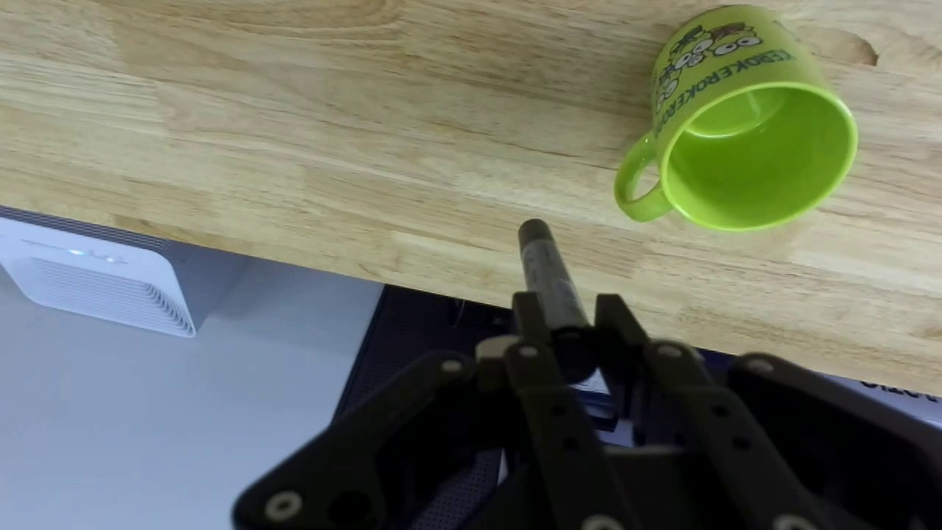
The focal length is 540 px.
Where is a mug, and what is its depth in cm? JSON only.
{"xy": [751, 140], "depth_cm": 32.8}
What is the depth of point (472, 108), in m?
0.369
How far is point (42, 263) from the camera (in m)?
0.921
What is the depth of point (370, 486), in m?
0.087
